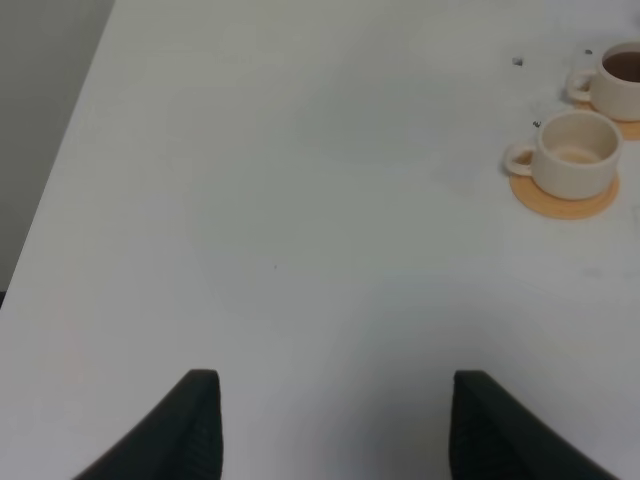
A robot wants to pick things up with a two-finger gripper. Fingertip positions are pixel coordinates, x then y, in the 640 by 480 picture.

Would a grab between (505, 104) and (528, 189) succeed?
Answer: No

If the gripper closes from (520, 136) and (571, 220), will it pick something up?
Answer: Yes

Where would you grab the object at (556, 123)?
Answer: [[529, 130], [595, 222]]

